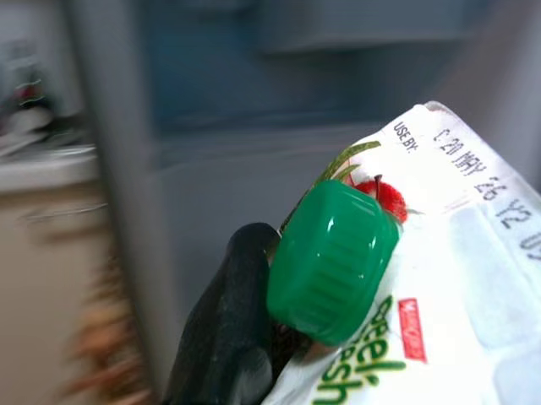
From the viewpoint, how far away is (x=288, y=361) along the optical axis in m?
0.064

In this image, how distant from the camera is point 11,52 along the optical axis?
0.864m

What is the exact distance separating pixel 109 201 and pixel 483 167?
19.7 cm

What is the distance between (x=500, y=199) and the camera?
0.206 ft

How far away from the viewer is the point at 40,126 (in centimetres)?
85.5

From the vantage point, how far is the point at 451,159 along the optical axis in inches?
2.80

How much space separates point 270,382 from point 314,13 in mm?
312

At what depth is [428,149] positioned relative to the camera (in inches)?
2.95

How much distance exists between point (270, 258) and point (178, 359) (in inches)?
1.02

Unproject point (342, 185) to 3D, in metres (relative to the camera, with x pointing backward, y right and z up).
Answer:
(-0.065, 0.013, 0.003)

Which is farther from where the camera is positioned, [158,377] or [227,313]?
[158,377]

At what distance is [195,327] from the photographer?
0.064 meters

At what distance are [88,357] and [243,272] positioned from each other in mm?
422

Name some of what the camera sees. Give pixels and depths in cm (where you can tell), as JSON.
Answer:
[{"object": "green screw cap", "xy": [332, 260], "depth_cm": 5.9}, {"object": "white juice carton", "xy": [423, 279]}]

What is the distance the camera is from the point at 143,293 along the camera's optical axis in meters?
0.236

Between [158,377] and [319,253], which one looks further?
[158,377]

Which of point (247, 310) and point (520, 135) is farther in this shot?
point (520, 135)

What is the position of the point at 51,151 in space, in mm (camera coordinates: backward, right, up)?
(-751, -492, 114)
